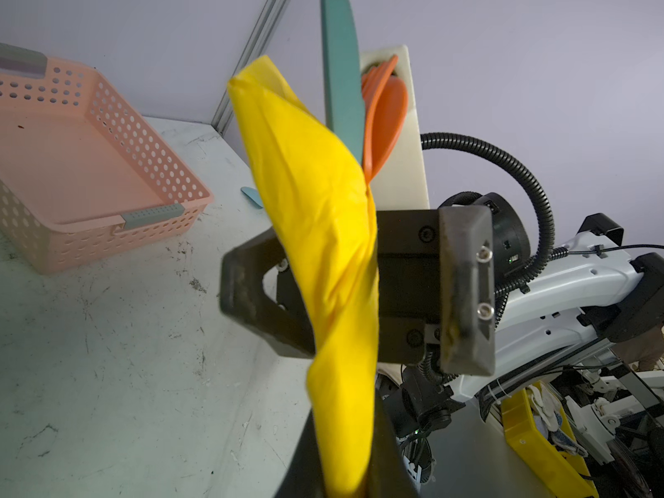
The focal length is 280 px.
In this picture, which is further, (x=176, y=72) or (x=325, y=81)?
(x=176, y=72)

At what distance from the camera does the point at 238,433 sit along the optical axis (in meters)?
0.342

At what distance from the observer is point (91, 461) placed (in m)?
0.261

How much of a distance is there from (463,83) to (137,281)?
2.205 ft

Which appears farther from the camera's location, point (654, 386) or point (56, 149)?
point (654, 386)

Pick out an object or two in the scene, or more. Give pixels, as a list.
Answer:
- orange spoon [384,120]

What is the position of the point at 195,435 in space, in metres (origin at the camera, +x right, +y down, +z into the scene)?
(-0.147, 0.189, 0.317)

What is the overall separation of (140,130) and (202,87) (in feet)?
1.000

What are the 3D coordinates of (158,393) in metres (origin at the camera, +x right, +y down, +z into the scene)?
(-0.189, 0.147, 0.321)

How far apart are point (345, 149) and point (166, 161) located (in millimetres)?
496

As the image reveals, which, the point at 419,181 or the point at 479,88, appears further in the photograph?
the point at 479,88

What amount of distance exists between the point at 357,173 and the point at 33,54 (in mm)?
589

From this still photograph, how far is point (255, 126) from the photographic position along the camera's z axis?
68 millimetres

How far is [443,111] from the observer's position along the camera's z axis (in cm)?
59.9

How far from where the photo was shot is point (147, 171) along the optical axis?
48.9 centimetres

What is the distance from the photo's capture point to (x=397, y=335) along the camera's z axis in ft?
0.427

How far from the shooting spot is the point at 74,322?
31.7 cm

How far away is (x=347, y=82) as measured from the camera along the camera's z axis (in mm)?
80
